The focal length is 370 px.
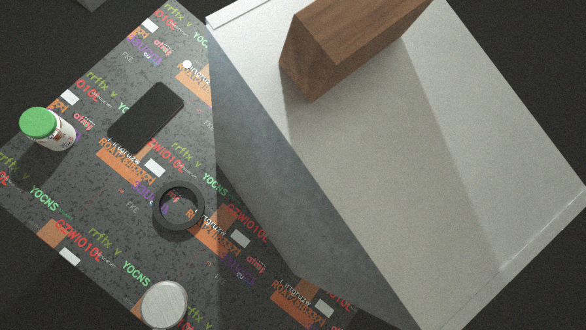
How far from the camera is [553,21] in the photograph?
208.0cm

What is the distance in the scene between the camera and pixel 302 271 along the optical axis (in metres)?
0.64

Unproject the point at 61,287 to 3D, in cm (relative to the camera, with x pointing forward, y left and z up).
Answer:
(137.2, 86.6, -45.9)

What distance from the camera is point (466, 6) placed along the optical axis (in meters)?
1.98

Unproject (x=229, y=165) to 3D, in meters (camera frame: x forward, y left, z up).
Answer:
(0.645, 0.112, -0.002)

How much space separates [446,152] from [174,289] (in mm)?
584

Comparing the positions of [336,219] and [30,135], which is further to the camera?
[30,135]

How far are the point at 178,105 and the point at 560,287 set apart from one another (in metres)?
1.96

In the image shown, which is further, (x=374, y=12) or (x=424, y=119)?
(x=424, y=119)

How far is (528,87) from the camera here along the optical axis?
1.96 meters

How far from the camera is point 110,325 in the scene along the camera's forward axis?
1.38 metres

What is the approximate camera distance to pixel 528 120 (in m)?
0.32

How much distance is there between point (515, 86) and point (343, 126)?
2047mm

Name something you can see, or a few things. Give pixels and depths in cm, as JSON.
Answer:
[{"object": "can", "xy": [163, 305], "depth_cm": 68.7}, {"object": "jar", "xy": [47, 128], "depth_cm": 64.6}, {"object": "phone", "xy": [146, 117], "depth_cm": 77.3}]

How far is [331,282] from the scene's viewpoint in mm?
465

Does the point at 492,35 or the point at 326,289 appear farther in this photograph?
the point at 492,35

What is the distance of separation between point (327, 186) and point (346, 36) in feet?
0.35

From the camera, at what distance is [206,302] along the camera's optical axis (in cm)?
73.5
